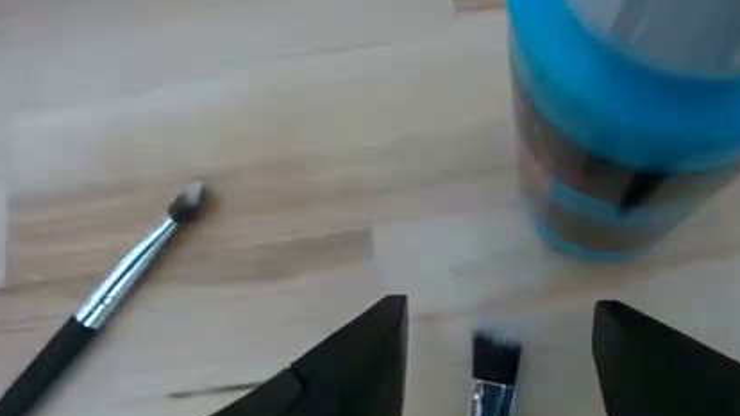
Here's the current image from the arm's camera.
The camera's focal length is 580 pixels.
The bench near (235, 111) is how far from the camera, in inches? No need to be exact.
=> about 6 inches
Are the camera and pixel (50, 91) separated by more than 20 inches? Answer yes or no.
=> no
Which is nearest the camera out of pixel (533, 93) and pixel (569, 290)?
=> pixel (533, 93)
